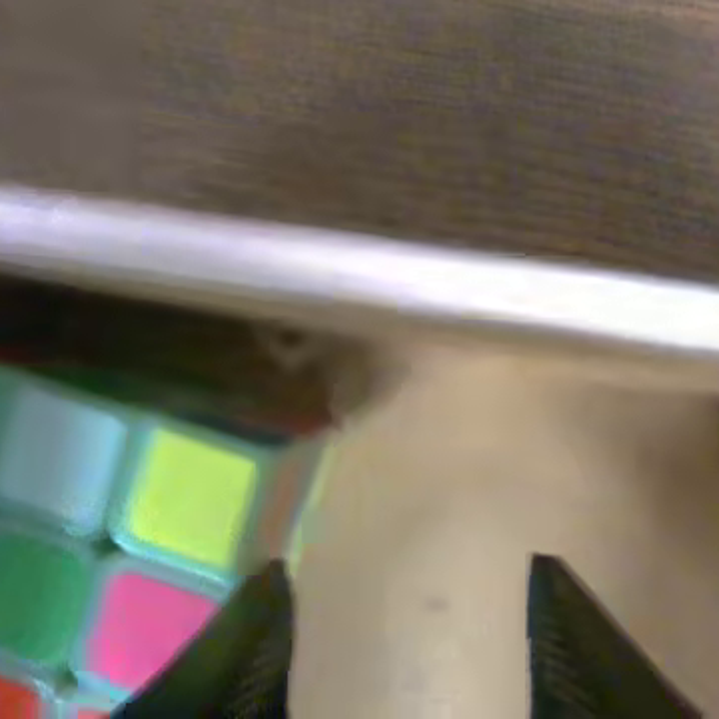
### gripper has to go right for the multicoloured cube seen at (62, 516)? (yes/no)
no

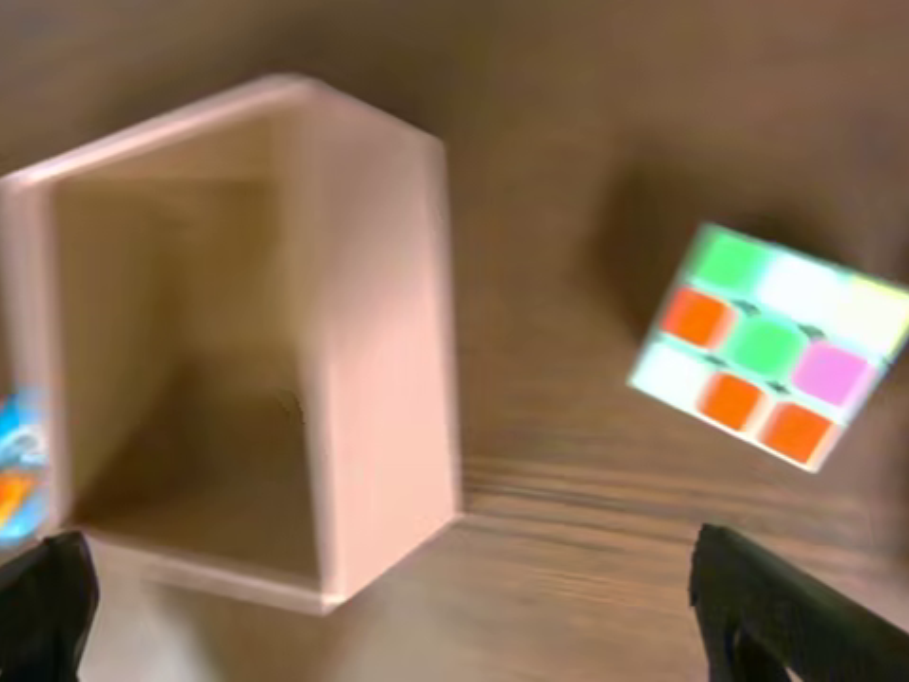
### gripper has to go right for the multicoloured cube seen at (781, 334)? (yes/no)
yes

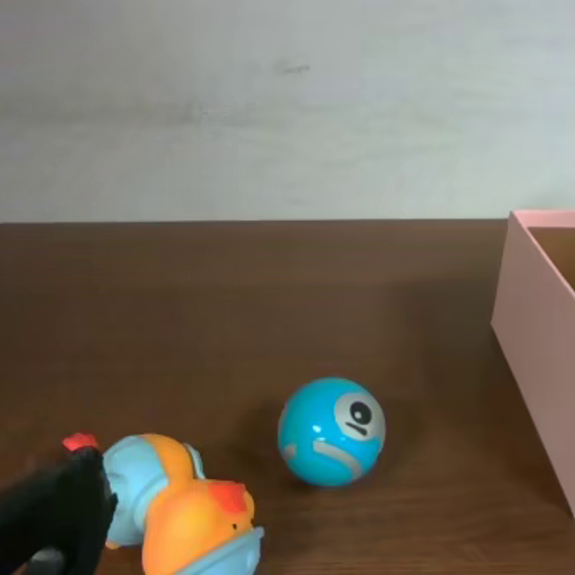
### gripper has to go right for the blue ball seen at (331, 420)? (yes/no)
no

